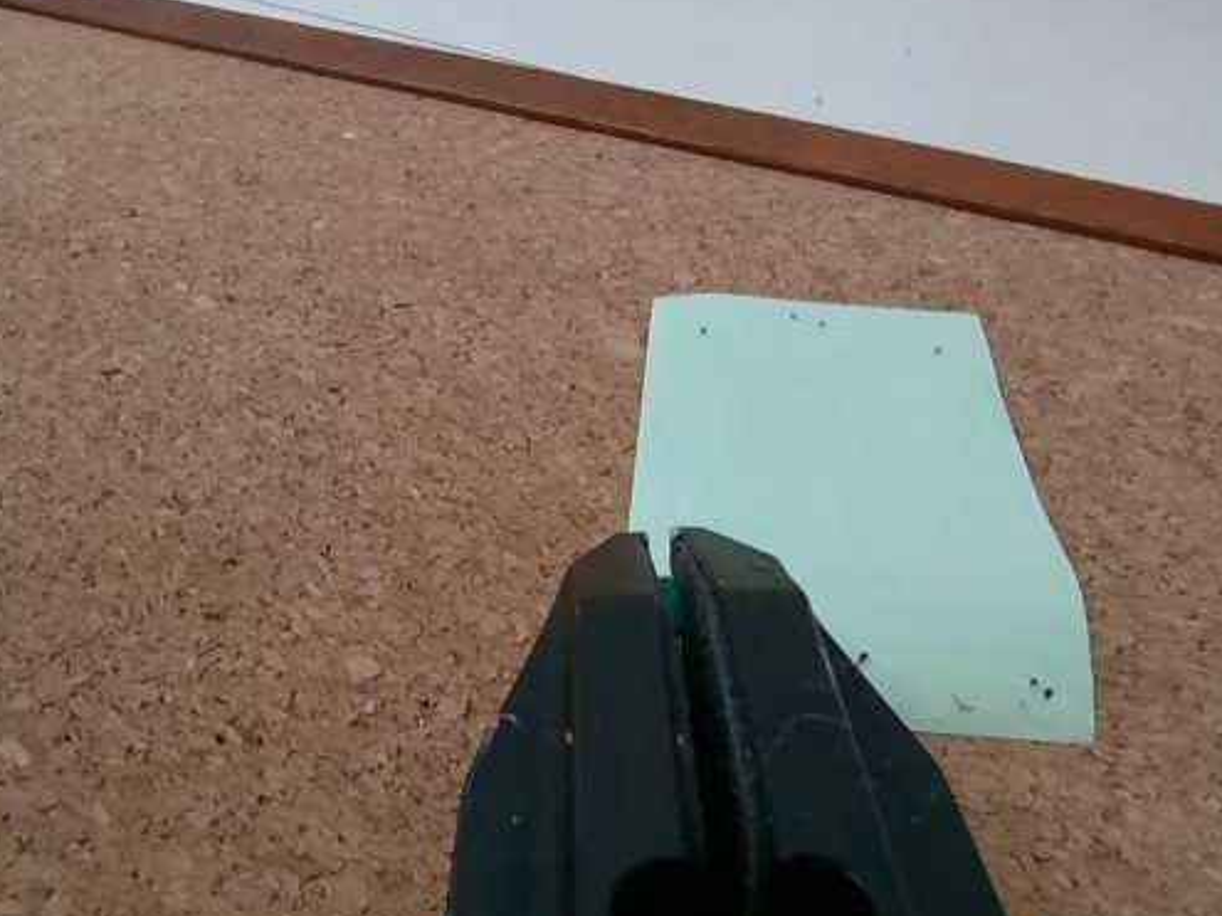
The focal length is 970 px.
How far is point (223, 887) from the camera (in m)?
0.09
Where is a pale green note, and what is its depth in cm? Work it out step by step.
Pixel: (835, 438)
Endpoints: (632, 498), (1053, 531)
Size in the image = sqrt((1053 - 632)**2 + (531 - 498)**2) = 422 px
Physical size ~ 5.4 cm
Depth = focal length * physical size / size in the image = 970 * 5.4 / 422 = 12.4 cm
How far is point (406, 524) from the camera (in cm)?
12.4
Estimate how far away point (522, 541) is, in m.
0.12
